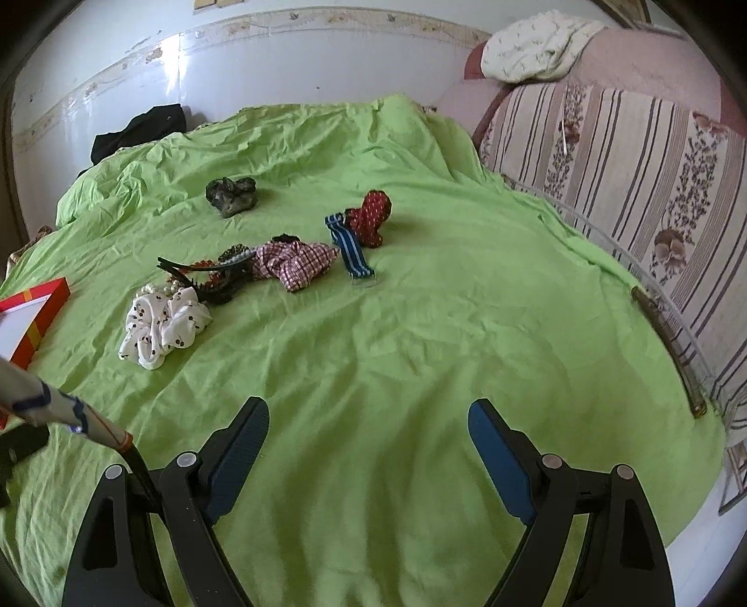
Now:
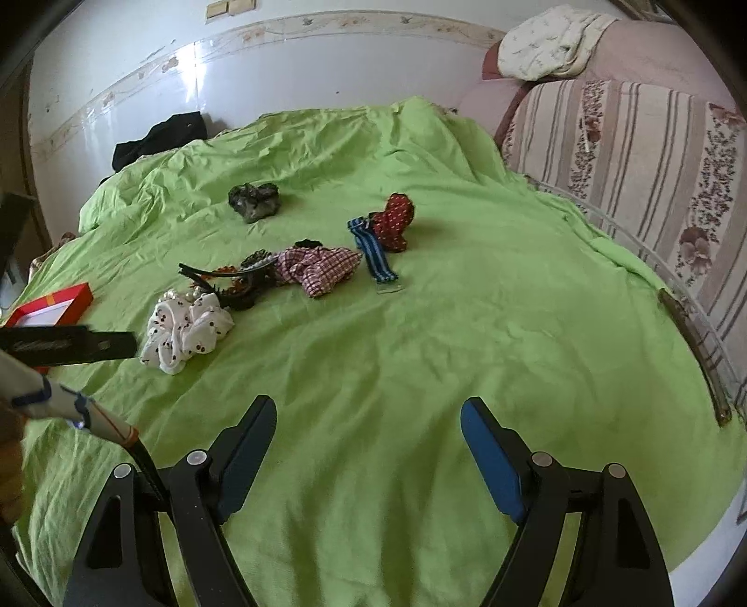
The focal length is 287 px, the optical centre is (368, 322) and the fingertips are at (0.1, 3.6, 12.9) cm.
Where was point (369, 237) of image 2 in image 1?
[346, 233]
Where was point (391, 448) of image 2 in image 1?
[373, 438]
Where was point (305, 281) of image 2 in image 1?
[283, 275]
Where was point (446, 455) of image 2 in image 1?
[425, 446]
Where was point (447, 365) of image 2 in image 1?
[423, 358]
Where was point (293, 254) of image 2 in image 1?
[271, 248]
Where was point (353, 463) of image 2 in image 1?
[336, 454]
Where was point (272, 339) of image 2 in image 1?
[250, 333]
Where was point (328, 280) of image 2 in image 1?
[305, 274]
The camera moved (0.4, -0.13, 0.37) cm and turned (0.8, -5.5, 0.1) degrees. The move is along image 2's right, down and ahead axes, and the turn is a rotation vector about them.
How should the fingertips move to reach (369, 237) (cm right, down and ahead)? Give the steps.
Same point in image 1: (346, 233)
Lens distortion: small
With the camera's turn undone = (346, 233) rotated by (-0.8, 5.5, -0.1) degrees = (373, 238)
Shift in x = 373 - 369 = 4 px, too small to triangulate
Depth by eye ≈ 31.7 cm
Right of the camera ≈ 0.1 cm
Down from the camera ≈ -9.7 cm
Offset = (right, down, depth) - fingertips = (0.1, -9.7, 31.7) - (0.1, 3.6, 12.9) = (0.0, -13.3, 18.8) cm
Would closing now pinch that exact spot? no
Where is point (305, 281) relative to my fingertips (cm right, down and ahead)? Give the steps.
Same point in image 1: (283, 275)
Lens distortion: small
With the camera's turn undone = (283, 275) rotated by (-0.8, 5.5, -0.1) degrees = (312, 280)
Shift in x = 312 - 305 = 7 px, too small to triangulate
Depth by eye ≈ 26.6 cm
Right of the camera ≈ -6.0 cm
Down from the camera ≈ -3.9 cm
Offset = (right, down, depth) - fingertips = (-6.0, -3.9, 26.6) - (0.1, 3.6, 12.9) = (-6.1, -7.5, 13.7) cm
Would closing now pinch that exact spot? no
